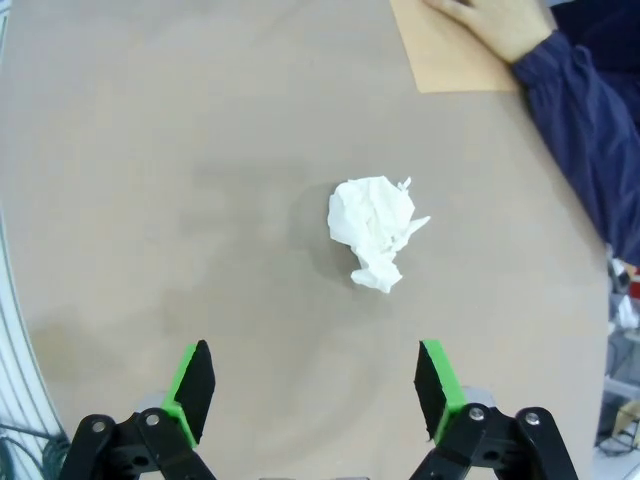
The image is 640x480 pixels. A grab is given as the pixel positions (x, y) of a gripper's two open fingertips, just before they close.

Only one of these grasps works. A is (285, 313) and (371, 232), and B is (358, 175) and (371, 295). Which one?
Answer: B

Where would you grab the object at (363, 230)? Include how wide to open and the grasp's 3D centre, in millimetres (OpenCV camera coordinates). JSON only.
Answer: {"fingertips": [[318, 249], [422, 220]], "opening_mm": 85, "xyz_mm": [40, -12, 268]}

